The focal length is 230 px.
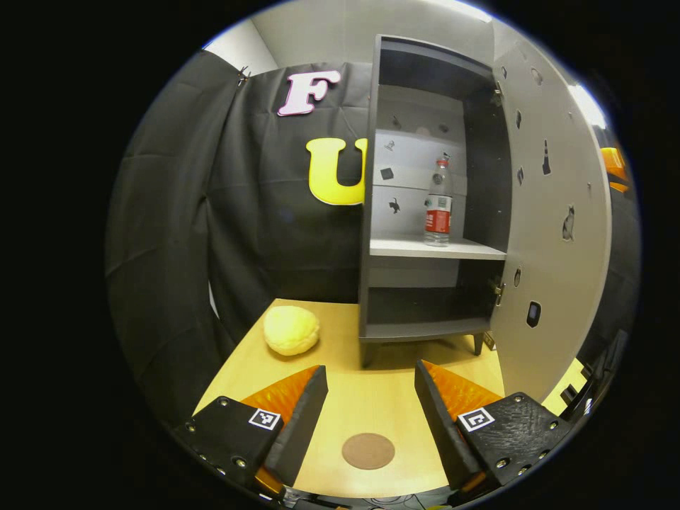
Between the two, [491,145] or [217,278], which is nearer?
[491,145]

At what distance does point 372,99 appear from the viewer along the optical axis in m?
0.337

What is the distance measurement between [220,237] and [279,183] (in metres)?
0.408

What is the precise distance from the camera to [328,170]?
2.776 ft

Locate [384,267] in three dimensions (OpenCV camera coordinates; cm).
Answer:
(14.5, 4.6, 71.9)

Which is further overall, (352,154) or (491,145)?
(352,154)

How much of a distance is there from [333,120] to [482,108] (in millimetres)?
604

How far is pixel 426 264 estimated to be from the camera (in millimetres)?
707

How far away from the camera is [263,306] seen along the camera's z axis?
3.418 ft

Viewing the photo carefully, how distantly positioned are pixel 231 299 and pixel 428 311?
3.104 ft

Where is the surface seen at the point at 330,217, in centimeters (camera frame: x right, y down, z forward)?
(-4.1, -17.3, 89.8)

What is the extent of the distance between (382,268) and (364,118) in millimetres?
716

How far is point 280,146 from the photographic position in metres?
0.854

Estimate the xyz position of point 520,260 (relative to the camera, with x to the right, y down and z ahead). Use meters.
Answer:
(0.374, 0.012, 0.359)

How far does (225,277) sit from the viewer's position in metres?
1.023

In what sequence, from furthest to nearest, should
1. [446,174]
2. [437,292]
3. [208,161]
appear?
[208,161] > [437,292] > [446,174]

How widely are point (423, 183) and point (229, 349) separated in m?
1.396

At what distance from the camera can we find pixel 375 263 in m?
0.718

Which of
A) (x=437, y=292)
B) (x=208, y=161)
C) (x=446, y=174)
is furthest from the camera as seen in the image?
(x=208, y=161)

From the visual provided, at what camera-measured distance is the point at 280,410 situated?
8.4cm

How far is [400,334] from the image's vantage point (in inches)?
18.23

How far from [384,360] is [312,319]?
0.787 ft

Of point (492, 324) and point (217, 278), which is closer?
point (492, 324)
